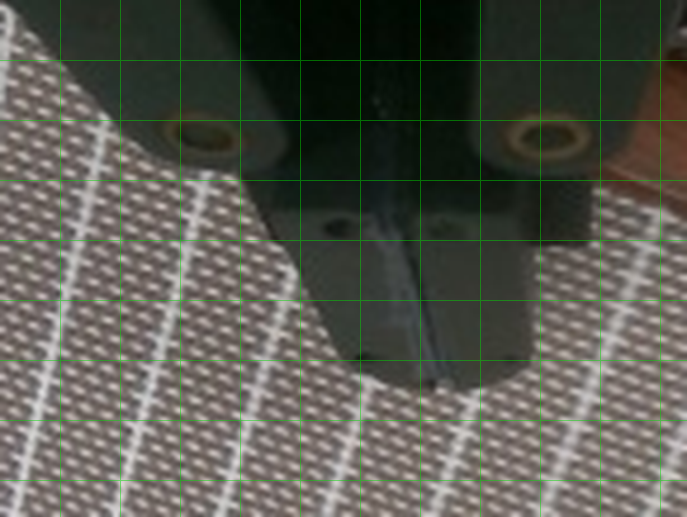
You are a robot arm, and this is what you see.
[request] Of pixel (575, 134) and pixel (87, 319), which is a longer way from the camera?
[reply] pixel (87, 319)
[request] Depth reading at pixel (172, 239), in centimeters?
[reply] 13.1
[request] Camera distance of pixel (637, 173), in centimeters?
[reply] 10.6
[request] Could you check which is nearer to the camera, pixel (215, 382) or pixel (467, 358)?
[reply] pixel (467, 358)
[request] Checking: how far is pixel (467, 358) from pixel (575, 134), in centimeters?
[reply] 3.2
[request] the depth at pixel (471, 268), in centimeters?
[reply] 8.3
